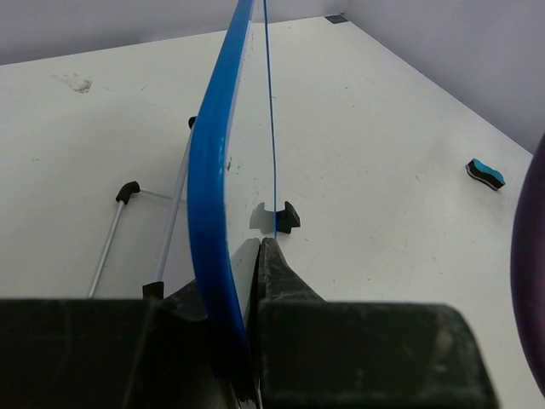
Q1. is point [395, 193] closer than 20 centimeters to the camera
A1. No

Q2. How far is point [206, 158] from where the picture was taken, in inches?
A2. Around 2.4 inches

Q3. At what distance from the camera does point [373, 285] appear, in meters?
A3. Around 0.365 meters

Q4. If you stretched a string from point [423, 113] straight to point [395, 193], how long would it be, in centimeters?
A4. Around 33.9 centimeters

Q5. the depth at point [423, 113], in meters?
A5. Around 0.729 meters

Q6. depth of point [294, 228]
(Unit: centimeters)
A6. Around 37.1 centimeters

